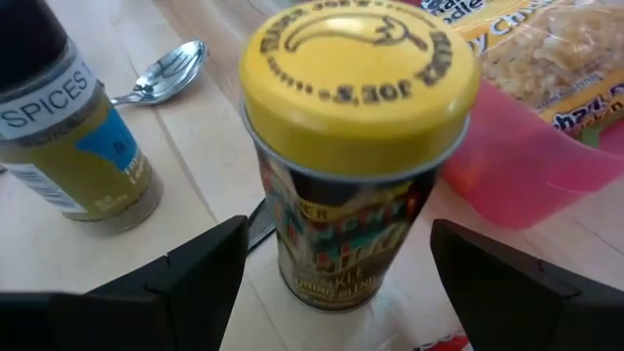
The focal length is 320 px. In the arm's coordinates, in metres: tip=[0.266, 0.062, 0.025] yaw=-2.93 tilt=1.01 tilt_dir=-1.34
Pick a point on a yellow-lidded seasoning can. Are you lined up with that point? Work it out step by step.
Yellow-lidded seasoning can: at (355, 146)
Where the gripper would land if it went straight down: (343, 231)
Gap right in the picture ≈ -0.003 m
Gap up in the picture ≈ -0.017 m (measured in the arm's xy plane; from this camera angle, the point appears above the landing spot)
Picture right, in the arm's axes = (cos(yaw), sin(yaw)) = (cos(-2.93), sin(-2.93)) = (-0.978, -0.210)
Picture up, in the arm's axes = (-sin(yaw), cos(yaw)) = (0.210, -0.978)
Move = gap right × picture right + gap up × picture up = -0.003 × (-0.978, -0.210) + (-0.017) × (0.210, -0.978) = (-0.001, 0.017) m
Target = tip + move = (0.266, 0.062) + (-0.001, 0.017) = (0.265, 0.079) m
Distance to move = √((-0.001)² + 0.017²) = 0.017 m
Lined up (within 0.02 m)? 0.017 < 0.02, so yes
